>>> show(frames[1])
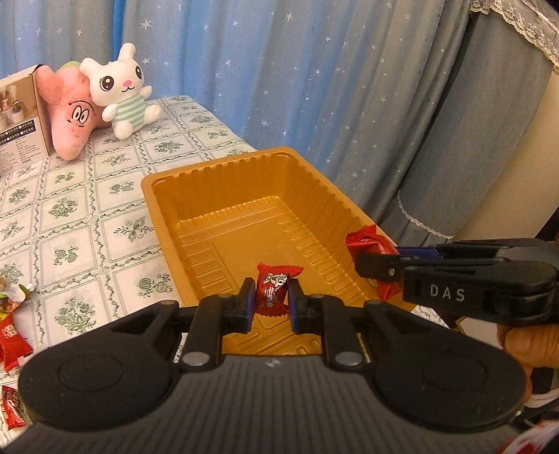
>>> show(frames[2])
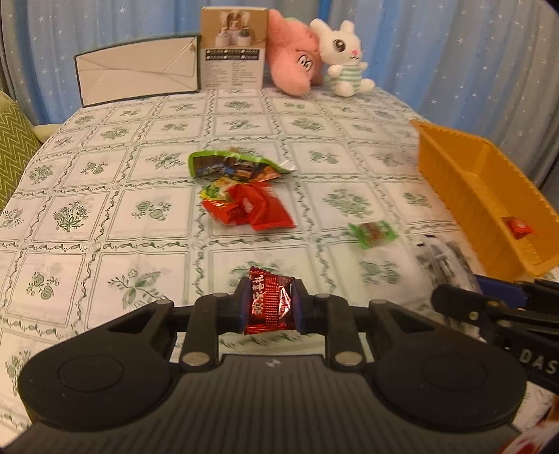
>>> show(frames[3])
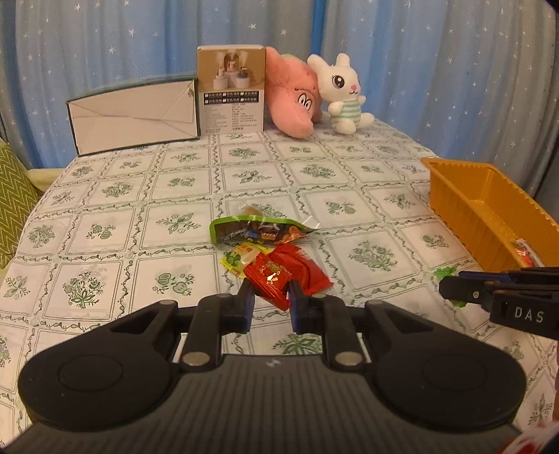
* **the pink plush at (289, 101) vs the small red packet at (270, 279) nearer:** small red packet
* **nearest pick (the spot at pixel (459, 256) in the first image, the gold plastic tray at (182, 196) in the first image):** spot at pixel (459, 256) in the first image
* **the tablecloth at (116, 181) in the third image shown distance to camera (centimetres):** 35.0
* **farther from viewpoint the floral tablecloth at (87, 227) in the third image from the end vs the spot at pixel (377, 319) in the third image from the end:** floral tablecloth at (87, 227) in the third image from the end
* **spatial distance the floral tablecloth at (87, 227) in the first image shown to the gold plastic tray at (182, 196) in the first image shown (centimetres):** 14.0
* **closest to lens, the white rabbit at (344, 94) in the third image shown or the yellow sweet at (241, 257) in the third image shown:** yellow sweet
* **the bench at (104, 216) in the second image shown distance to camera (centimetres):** 22.5
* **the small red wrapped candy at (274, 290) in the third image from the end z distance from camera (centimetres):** 14.3
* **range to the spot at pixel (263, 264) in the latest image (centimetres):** 14.9
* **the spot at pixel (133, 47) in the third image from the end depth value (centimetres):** 38.9
